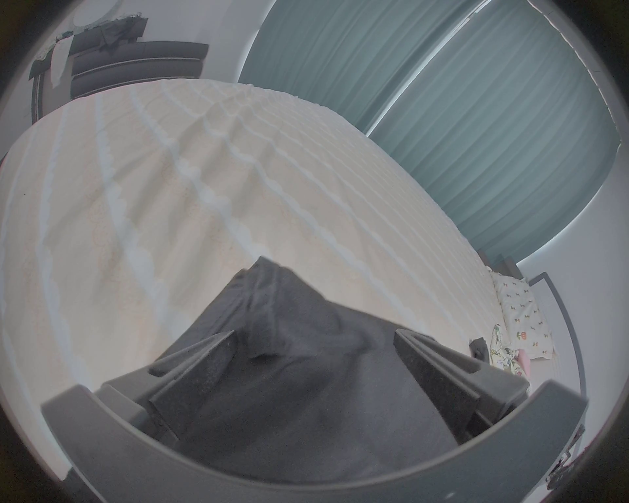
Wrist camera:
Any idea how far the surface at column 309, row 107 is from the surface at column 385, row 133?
788 mm
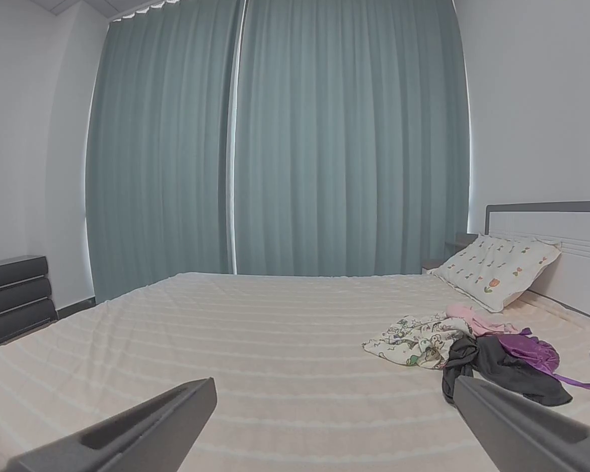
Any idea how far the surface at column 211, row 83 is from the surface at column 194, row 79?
174 mm
